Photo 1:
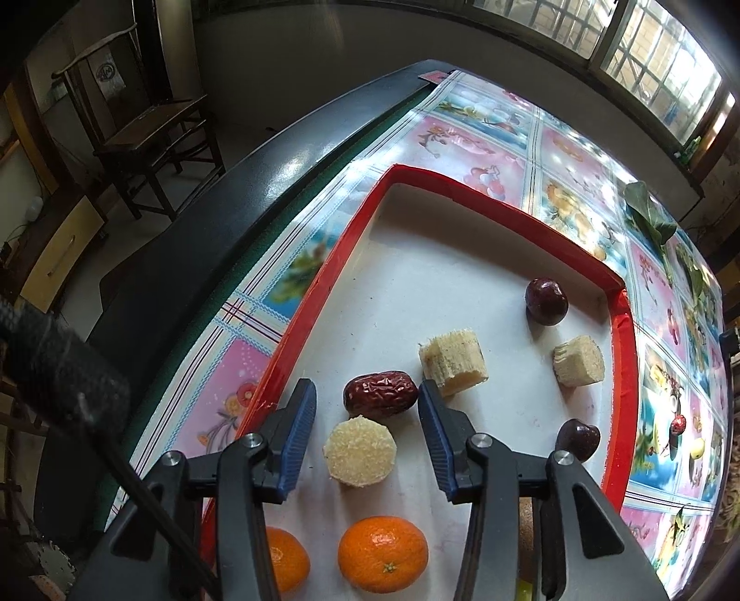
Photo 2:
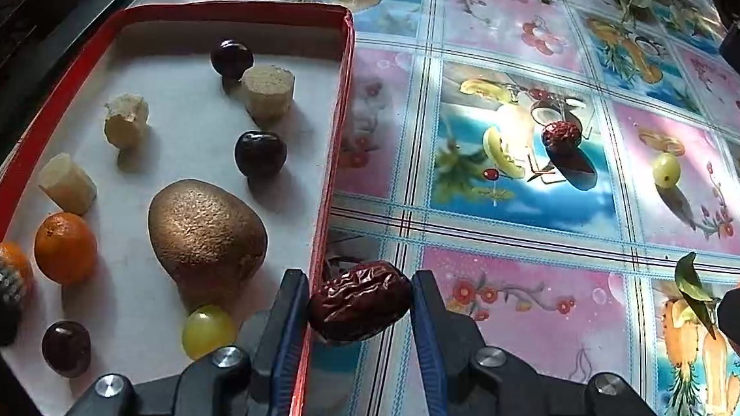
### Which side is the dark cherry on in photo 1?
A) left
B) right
B

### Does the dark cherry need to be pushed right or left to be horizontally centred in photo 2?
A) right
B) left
A

